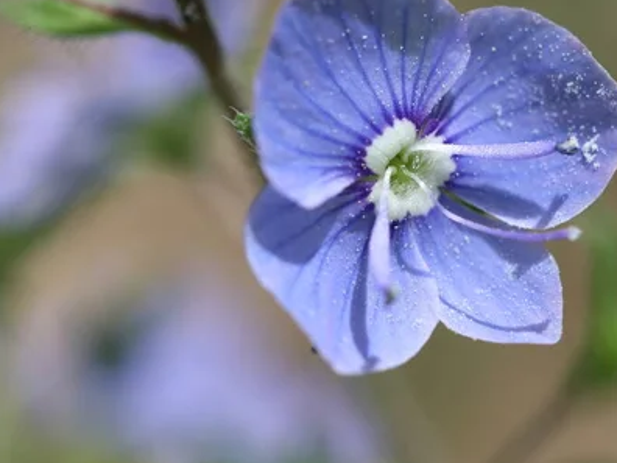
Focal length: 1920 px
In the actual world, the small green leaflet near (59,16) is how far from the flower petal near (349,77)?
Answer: 10mm.
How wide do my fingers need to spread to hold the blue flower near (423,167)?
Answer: 10mm.
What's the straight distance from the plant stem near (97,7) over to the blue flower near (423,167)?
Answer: 10mm.
